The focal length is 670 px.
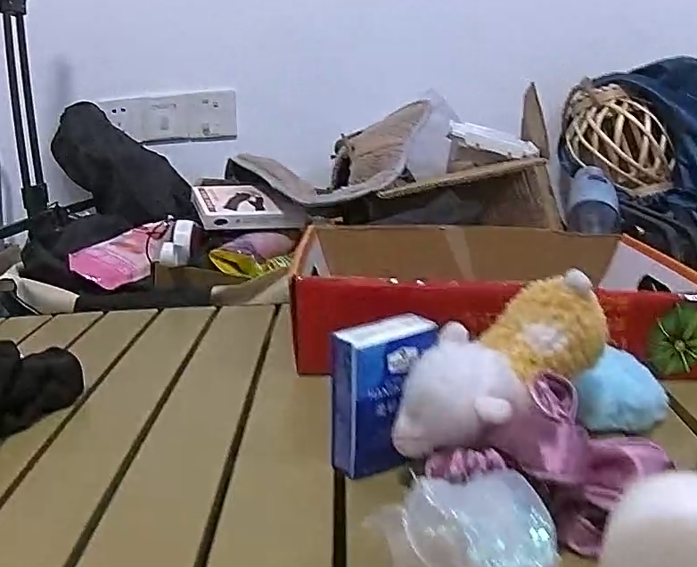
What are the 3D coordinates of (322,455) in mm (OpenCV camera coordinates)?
(-14, 94, 359)

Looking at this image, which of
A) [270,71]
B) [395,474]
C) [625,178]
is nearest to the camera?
[395,474]

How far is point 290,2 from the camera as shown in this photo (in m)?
1.133

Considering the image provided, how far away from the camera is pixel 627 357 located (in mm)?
410

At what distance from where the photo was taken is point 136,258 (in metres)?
0.829

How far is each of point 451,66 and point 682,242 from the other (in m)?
0.622

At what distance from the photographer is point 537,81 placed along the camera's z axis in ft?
3.844

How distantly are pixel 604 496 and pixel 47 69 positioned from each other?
1.218 metres

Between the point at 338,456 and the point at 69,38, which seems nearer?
the point at 338,456

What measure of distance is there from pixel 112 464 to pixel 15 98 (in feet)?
2.532

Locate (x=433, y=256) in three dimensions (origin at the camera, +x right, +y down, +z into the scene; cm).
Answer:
(8.7, -2.9, 67.9)

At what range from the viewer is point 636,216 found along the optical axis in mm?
777

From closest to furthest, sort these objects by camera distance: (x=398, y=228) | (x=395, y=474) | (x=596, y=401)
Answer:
(x=395, y=474) < (x=596, y=401) < (x=398, y=228)

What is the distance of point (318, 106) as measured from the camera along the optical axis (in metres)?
1.178

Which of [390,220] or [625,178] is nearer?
[390,220]

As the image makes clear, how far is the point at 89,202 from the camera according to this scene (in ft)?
3.495

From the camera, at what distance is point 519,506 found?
0.692ft

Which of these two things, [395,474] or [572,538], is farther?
[395,474]

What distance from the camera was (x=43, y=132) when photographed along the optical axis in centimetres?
116.1

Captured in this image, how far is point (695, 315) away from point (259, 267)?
0.481 meters

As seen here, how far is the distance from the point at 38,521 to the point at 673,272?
1.724 feet

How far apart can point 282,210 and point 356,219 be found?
102 mm

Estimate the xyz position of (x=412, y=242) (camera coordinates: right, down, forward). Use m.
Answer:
(0.065, -0.042, 0.677)
